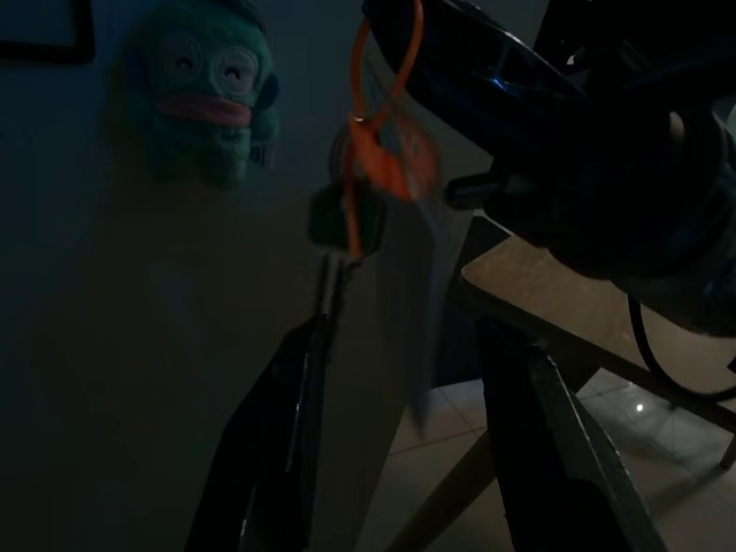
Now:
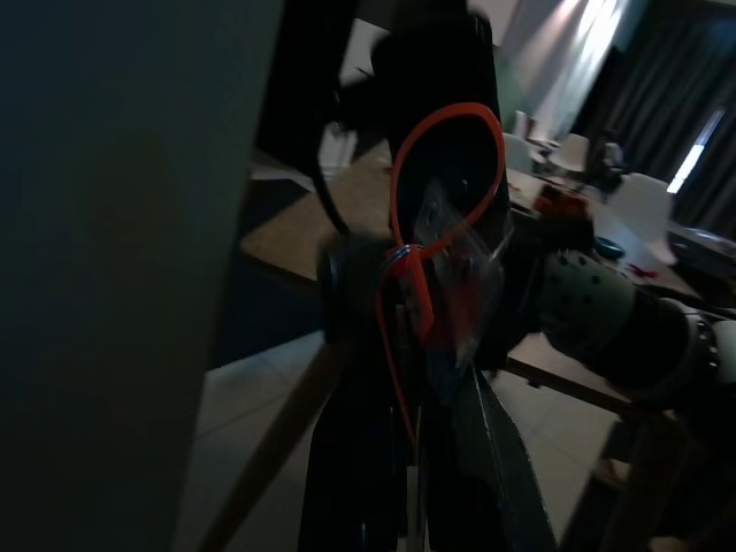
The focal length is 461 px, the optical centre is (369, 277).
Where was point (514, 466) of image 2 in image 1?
on the gripper
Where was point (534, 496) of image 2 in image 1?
on the gripper
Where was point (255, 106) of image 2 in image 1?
hidden
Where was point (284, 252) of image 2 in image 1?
[503, 284]
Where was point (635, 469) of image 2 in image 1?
out of view
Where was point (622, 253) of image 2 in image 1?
out of view
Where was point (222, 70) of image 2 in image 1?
hidden
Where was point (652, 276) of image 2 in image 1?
out of view
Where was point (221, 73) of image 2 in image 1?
hidden
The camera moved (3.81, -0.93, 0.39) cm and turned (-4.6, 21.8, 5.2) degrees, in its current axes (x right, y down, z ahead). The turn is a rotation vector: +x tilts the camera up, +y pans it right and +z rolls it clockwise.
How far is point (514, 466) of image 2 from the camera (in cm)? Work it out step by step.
In image 1: it moves with the camera, so can't triangulate
Estimated depth: about 6.8 cm
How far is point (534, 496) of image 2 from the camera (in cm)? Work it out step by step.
In image 1: it moves with the camera, so can't triangulate
Estimated depth: about 6.5 cm
